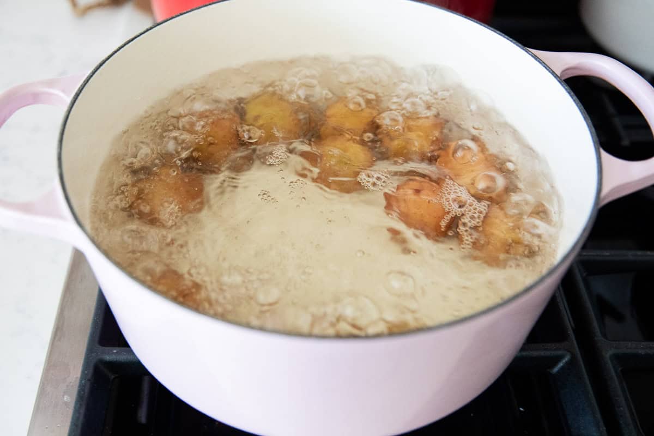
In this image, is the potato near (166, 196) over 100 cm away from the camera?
no

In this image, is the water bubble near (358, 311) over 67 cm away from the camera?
no

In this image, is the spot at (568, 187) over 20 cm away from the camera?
yes

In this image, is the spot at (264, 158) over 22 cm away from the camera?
yes

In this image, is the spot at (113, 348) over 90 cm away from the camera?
no

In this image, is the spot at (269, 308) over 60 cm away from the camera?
no

